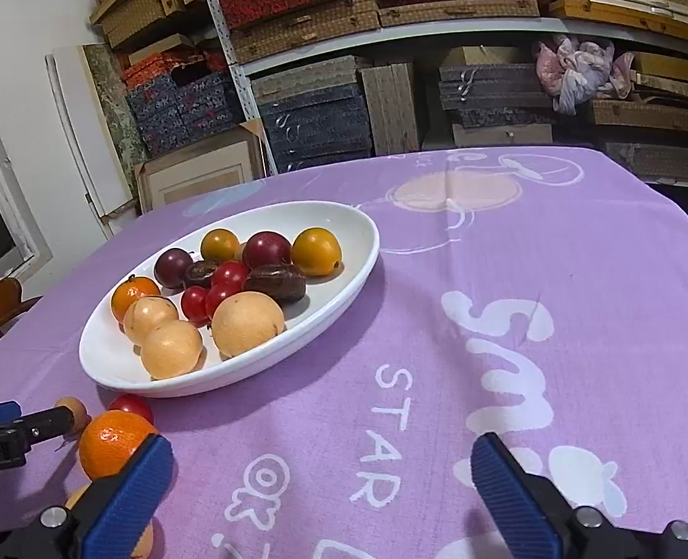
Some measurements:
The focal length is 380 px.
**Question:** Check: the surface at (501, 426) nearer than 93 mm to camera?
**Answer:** No

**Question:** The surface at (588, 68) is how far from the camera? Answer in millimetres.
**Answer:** I'd say 878 mm.

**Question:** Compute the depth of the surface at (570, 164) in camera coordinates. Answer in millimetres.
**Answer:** That's 473 mm.

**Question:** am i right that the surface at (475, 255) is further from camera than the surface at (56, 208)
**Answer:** No

